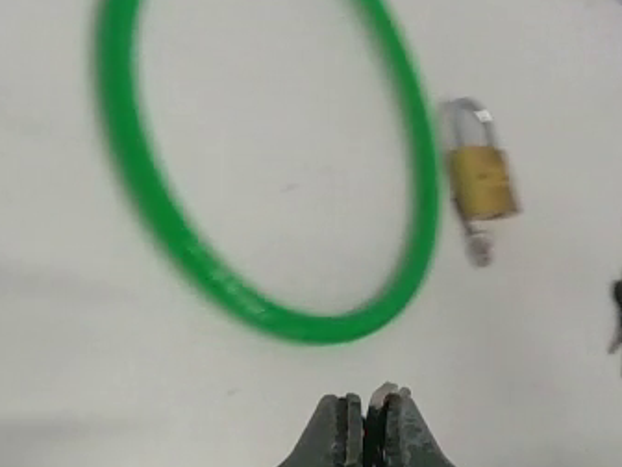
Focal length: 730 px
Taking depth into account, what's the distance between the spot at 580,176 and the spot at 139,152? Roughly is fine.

The spot at 580,176 and the spot at 139,152 are 37 centimeters apart.

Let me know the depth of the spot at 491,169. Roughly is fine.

In this image, the depth of the spot at 491,169 is roughly 41 centimeters.

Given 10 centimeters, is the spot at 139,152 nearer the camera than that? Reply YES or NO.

NO

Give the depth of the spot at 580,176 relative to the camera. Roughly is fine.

In camera coordinates, the spot at 580,176 has a depth of 53 centimeters.

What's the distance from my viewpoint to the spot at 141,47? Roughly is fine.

In camera coordinates, the spot at 141,47 has a depth of 30 centimeters.

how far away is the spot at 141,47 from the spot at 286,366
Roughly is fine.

distance from the spot at 286,366 to the spot at 141,47 is roughly 14 centimeters

